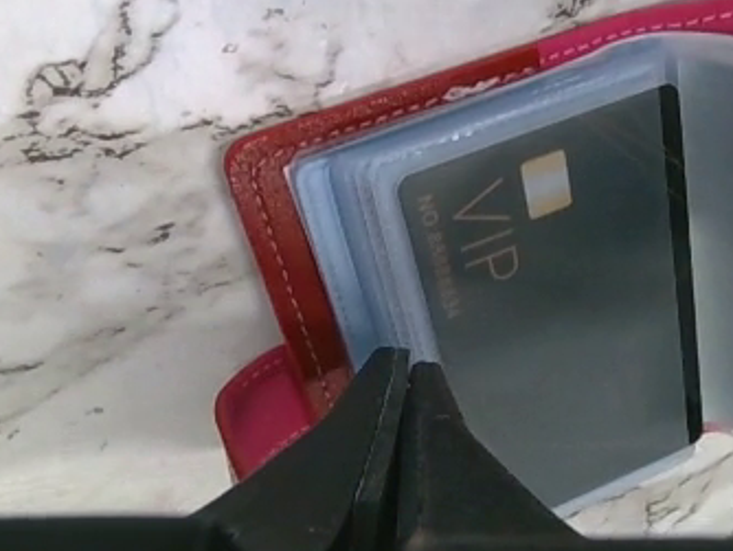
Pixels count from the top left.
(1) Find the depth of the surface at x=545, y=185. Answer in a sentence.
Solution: Its depth is about 14.8 centimetres.
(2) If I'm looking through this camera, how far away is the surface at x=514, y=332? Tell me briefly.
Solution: Approximately 15.9 centimetres.
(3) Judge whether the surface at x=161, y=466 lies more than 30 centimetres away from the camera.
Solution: no
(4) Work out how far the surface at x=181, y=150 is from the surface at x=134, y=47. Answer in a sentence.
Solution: I'd say 1.8 centimetres.
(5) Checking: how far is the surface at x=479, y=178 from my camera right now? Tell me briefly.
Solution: Close to 14.4 centimetres.
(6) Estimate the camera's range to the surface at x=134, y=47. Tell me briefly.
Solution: 13.4 centimetres from the camera.
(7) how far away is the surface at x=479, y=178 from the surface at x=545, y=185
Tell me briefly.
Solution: Around 1.3 centimetres.
